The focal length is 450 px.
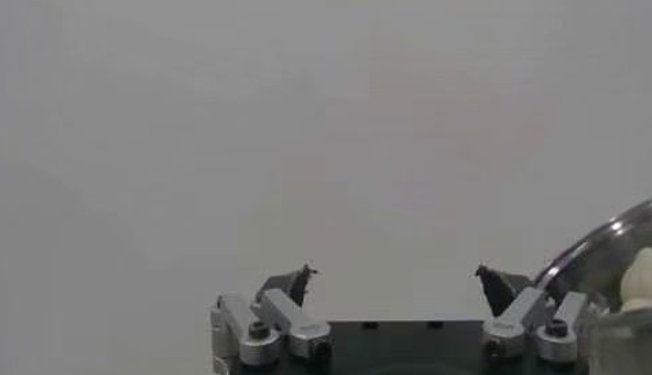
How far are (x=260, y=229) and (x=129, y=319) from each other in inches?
8.95

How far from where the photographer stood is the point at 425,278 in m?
0.66

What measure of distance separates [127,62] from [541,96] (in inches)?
25.63

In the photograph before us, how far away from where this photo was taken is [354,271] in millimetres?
670

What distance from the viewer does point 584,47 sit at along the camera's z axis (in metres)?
0.69

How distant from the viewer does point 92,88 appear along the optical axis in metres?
0.72

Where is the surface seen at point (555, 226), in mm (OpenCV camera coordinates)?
(349, 60, 653)

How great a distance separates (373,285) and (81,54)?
56.9cm

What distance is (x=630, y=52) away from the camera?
68.3 centimetres

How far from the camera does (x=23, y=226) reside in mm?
705

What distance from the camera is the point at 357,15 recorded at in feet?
2.33

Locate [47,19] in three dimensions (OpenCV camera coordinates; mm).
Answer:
(-428, -259, 727)

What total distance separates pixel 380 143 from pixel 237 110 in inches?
8.92

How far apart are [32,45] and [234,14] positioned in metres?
0.31

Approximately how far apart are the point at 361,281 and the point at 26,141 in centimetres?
54.4

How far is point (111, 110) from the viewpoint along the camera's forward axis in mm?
714

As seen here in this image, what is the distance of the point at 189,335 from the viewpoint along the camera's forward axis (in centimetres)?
67.9

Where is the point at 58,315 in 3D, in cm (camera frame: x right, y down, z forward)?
(-38.3, 18.3, 69.1)
